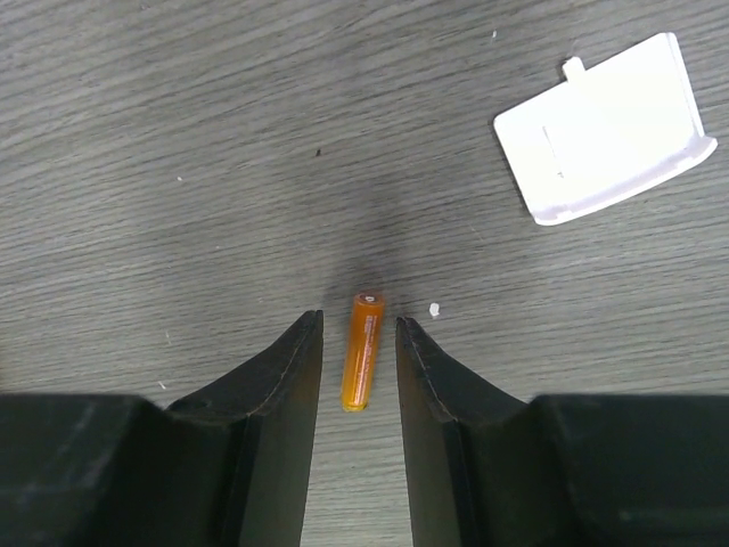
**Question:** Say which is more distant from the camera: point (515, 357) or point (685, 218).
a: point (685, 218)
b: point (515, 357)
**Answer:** b

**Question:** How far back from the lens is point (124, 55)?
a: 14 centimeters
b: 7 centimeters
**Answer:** a

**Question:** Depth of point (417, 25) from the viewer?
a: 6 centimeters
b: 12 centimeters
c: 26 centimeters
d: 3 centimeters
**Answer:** b

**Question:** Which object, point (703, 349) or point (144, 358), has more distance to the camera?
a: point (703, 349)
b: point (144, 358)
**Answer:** b

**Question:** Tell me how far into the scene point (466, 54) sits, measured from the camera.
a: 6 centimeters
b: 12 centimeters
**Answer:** b

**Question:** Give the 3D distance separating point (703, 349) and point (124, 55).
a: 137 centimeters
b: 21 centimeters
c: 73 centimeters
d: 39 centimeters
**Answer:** b

